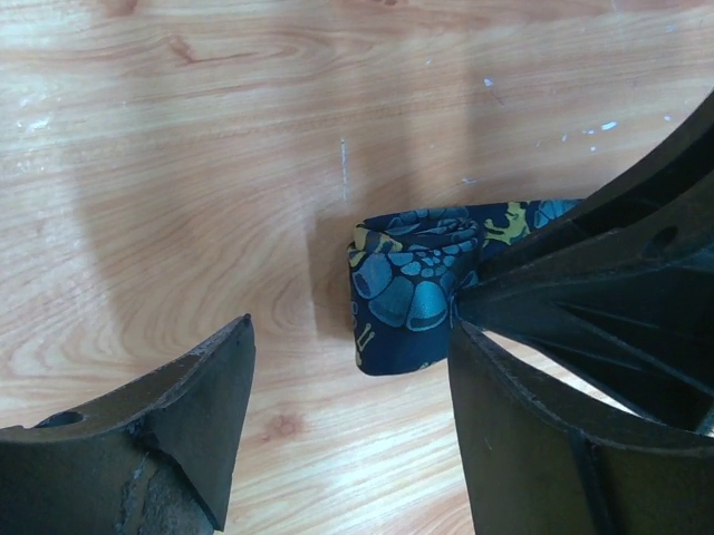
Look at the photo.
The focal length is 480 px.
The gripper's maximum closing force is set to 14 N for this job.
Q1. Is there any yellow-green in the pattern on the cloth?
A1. Yes, the cloth has some yellow-green markings.

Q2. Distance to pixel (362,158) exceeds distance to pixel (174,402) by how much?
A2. Pixel (362,158) is 100 mm farther back.

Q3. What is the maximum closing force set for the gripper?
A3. The maximum closing force is set to 14 N.

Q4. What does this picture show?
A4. Dark gripper fingers surround a rolled strip of dark blue patterned fabric on a light wood-grain surface.

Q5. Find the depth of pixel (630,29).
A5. About 216 mm from the camera.

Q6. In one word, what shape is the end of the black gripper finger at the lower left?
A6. Pointed

